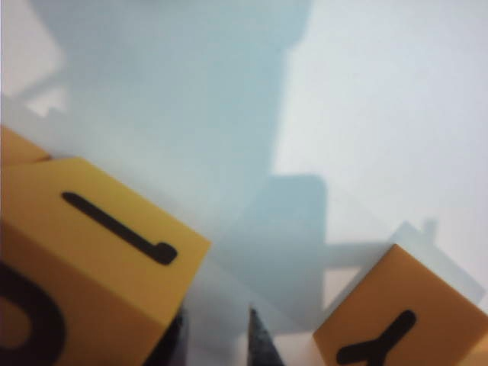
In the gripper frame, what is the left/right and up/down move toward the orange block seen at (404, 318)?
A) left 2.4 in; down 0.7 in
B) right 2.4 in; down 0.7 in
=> B
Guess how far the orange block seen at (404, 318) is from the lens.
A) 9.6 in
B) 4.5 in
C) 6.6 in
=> B
